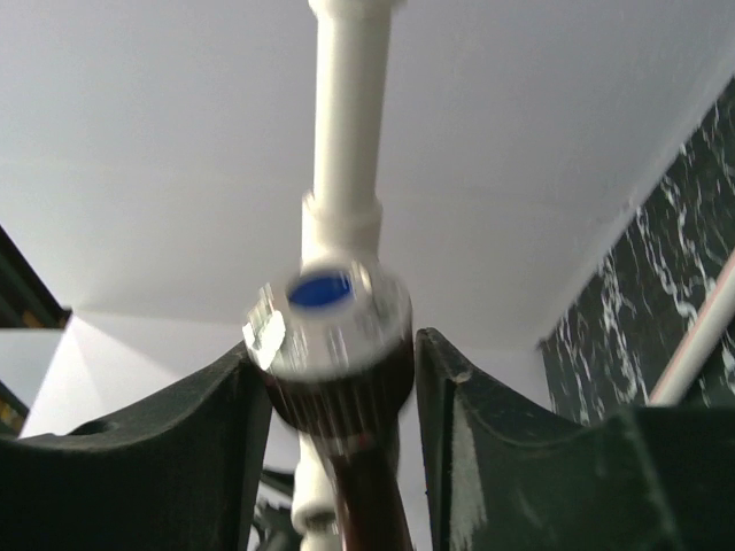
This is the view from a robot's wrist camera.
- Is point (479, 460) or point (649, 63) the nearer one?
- Point (479, 460)
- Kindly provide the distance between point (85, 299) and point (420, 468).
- About 723 millimetres
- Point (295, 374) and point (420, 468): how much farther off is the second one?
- About 752 millimetres
